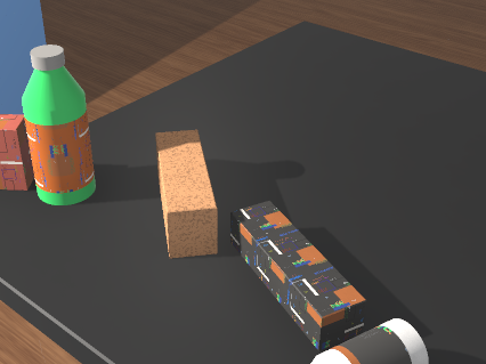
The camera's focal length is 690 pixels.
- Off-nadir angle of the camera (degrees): 56
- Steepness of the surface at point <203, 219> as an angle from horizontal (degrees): 90
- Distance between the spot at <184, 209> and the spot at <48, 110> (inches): 6.3
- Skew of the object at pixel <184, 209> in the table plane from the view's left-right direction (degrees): 80
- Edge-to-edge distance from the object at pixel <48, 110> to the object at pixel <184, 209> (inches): 2.6
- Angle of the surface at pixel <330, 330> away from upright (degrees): 0
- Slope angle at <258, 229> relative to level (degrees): 0
